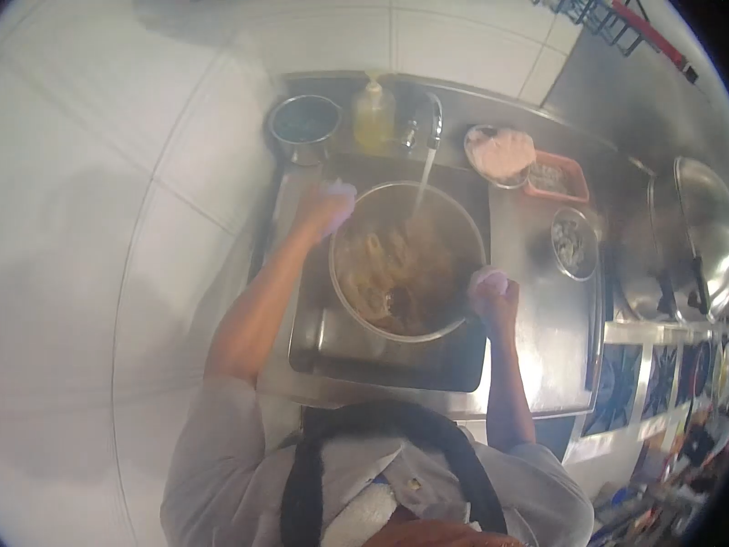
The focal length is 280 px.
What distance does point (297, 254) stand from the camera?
409mm

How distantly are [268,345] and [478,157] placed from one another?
56.2cm

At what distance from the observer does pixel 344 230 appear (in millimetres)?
644

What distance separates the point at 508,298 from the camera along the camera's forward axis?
1.479ft

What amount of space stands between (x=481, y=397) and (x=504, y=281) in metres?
0.25

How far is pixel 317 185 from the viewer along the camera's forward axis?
48.1 cm

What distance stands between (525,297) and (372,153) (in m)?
0.50

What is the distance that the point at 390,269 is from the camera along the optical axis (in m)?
0.66

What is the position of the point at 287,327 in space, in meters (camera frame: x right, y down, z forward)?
(-0.157, 0.110, 0.549)

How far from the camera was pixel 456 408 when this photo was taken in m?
0.53

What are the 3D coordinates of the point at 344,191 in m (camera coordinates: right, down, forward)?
(-0.036, -0.151, 0.502)

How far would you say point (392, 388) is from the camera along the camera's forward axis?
1.790 ft

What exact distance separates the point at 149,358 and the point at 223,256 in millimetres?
249

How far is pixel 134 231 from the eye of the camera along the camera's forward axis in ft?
0.84

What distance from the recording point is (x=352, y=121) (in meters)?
0.57

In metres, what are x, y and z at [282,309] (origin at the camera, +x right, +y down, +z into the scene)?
(-0.120, 0.052, 0.395)
